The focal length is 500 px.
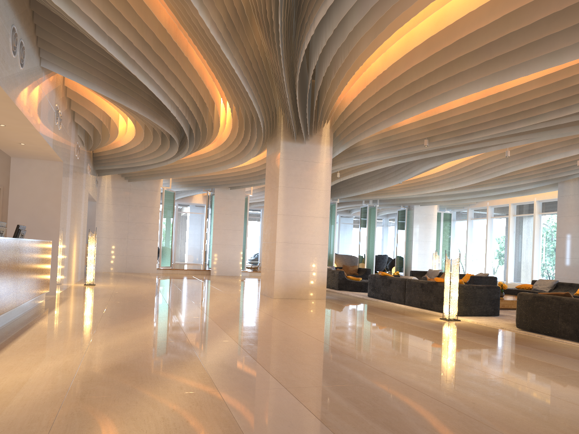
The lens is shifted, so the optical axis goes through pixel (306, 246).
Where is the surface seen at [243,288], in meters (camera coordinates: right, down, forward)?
(-1.74, 1.17, 13.77)

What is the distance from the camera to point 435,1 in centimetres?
604

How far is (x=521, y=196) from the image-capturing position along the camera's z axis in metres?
20.2

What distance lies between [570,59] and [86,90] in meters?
8.56

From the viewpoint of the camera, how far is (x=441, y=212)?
24271mm

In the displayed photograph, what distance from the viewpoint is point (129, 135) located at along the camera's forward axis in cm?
1400

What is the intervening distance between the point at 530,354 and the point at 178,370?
3.87 meters

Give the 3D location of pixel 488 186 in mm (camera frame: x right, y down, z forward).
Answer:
(6176, -2010, 17022)

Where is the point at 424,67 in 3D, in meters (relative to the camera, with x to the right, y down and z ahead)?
(1.75, -2.65, 7.44)

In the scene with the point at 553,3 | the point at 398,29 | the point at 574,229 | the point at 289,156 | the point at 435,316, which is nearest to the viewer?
the point at 553,3

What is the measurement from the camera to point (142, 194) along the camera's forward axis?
772 inches

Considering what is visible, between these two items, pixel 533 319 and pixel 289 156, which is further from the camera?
pixel 289 156

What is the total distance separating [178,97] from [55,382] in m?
6.60

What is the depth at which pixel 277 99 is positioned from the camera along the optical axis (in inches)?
415

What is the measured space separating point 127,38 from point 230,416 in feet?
18.3

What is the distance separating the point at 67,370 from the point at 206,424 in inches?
67.5

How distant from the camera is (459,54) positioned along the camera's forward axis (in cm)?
672

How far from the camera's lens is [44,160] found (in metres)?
9.67

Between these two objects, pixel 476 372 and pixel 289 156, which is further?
pixel 289 156

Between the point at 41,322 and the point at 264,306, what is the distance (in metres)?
3.99

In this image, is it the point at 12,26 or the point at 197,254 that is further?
the point at 197,254

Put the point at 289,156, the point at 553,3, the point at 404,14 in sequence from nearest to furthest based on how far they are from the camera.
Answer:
the point at 553,3, the point at 404,14, the point at 289,156

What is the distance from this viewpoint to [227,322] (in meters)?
7.04
